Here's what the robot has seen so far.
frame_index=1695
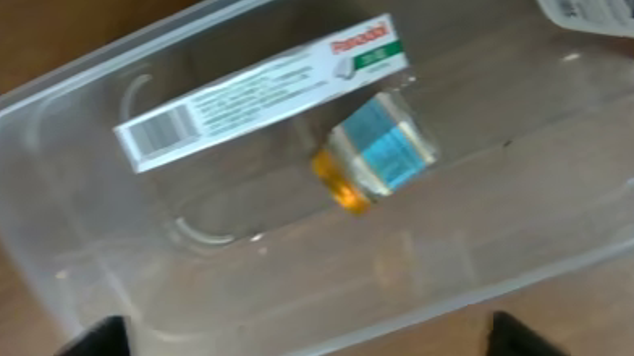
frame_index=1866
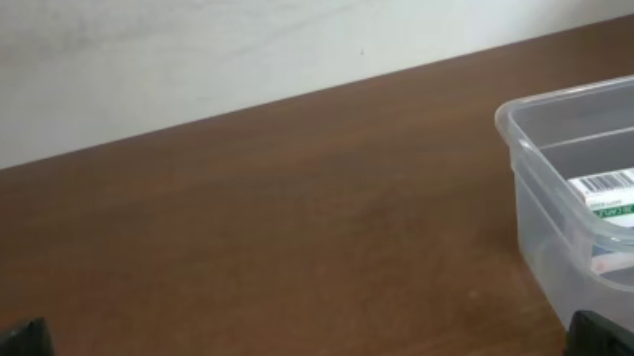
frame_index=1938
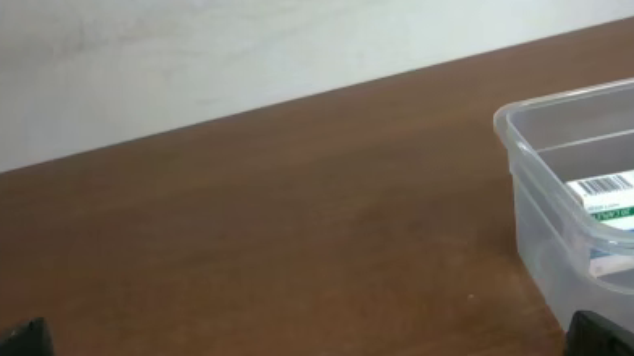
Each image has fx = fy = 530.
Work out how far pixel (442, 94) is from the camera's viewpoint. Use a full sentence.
Looking through the camera, pixel (442, 94) is about 55.9 centimeters away.
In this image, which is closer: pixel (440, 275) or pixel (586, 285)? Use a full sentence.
Looking at pixel (440, 275) and pixel (586, 285), what sits nearer the lens is pixel (586, 285).
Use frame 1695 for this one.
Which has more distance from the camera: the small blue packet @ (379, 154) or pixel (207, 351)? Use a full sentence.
Comparing pixel (207, 351) with the small blue packet @ (379, 154), the object at greater depth is pixel (207, 351).
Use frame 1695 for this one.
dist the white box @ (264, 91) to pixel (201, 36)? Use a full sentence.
distance from the white box @ (264, 91) to pixel (201, 36) is roughly 6.8 centimeters
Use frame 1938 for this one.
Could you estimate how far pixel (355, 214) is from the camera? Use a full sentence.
Pixel (355, 214) is at a depth of 41.4 centimeters.
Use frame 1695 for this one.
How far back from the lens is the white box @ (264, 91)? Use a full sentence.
The picture puts the white box @ (264, 91) at a depth of 21.2 centimeters.
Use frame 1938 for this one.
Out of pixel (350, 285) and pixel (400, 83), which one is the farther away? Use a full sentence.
Of pixel (350, 285) and pixel (400, 83), the more distant from the viewpoint is pixel (400, 83).
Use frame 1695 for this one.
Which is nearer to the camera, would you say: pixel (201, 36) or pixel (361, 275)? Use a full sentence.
Pixel (201, 36) and pixel (361, 275) differ in depth, and the closer of them is pixel (201, 36).
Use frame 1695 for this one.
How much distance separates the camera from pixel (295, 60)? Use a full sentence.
The distance from the camera to pixel (295, 60) comes out to 20.7 centimeters.
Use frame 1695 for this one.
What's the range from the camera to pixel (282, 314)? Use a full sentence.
Seen from the camera, pixel (282, 314) lies at a depth of 31.5 centimeters.
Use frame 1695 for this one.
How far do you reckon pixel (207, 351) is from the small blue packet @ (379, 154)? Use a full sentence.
The Euclidean distance from pixel (207, 351) to the small blue packet @ (379, 154) measures 17.5 centimeters.
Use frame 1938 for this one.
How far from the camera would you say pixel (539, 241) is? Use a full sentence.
Pixel (539, 241) sits 29.0 centimeters from the camera.
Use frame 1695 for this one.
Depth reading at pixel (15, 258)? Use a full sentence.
The camera sees pixel (15, 258) at a depth of 30.2 centimeters.
